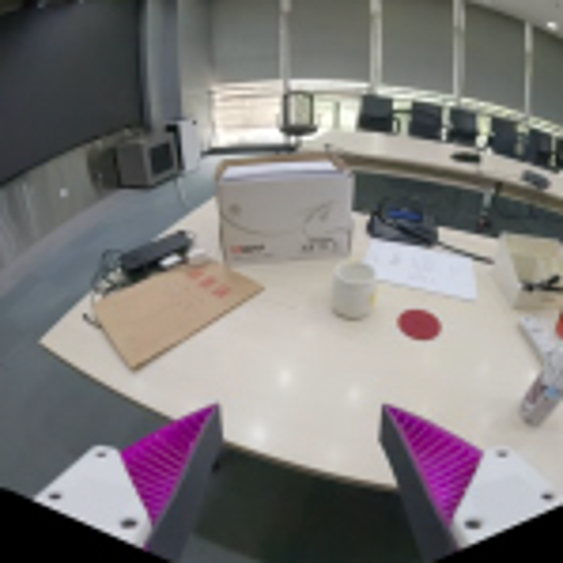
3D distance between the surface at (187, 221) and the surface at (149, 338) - 57.4 cm
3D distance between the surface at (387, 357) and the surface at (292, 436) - 22.8 cm
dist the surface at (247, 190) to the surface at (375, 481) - 61.4 cm
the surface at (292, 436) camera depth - 44.0 cm
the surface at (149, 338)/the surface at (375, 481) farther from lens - the surface at (149, 338)
